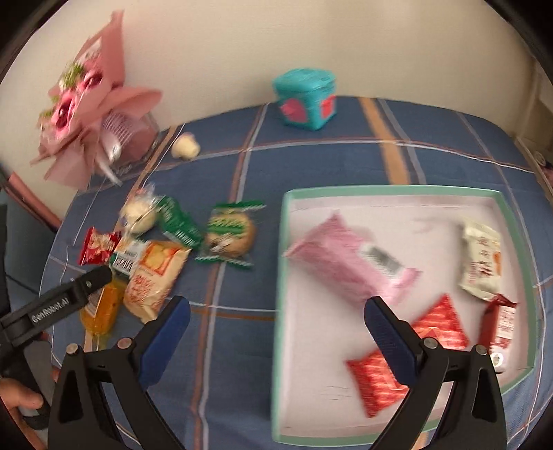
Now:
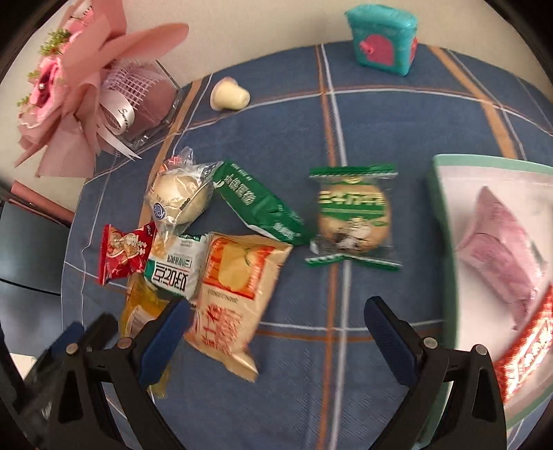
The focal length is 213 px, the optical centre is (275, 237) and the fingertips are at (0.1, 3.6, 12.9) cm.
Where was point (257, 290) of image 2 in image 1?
[165, 271]
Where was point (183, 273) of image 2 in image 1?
[131, 261]
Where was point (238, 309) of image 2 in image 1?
[152, 280]
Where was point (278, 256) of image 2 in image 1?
[180, 254]
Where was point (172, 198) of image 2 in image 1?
[133, 215]
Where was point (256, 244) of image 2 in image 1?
[170, 246]
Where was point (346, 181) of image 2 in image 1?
[226, 211]
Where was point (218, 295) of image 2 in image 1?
[143, 270]
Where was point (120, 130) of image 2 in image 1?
[109, 162]
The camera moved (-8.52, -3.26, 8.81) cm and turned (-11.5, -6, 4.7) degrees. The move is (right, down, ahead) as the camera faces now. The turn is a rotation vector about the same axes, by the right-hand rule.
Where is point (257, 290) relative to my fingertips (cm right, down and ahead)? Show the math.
In image 1: (165, 271)
Lens distortion: too large to triangulate
Depth by eye ≈ 13.6 cm
Right of the camera = (x - centre x) × depth / focal length = (257 - 275) × 13.6 / 213 = -1.1 cm
Down from the camera = (y - centre y) × depth / focal length = (290 - 237) × 13.6 / 213 = 3.4 cm
Offset = (right, down, depth) - fingertips = (-1.1, 3.4, 13.6) - (0.1, 3.6, 12.9) = (-1.2, -0.2, 0.7) cm
Between the fingers? maybe
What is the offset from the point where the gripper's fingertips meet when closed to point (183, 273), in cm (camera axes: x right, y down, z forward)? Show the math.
In image 1: (131, 261)
Lens distortion: too large to triangulate
Depth by eye ≈ 16.3 cm
Right of the camera ≈ -7.7 cm
Down from the camera ≈ 2.9 cm
Offset = (right, down, depth) - fingertips = (-7.7, 2.9, 16.3) - (0.1, 3.6, 12.9) = (-7.8, -0.7, 3.4) cm
Between the fingers? no
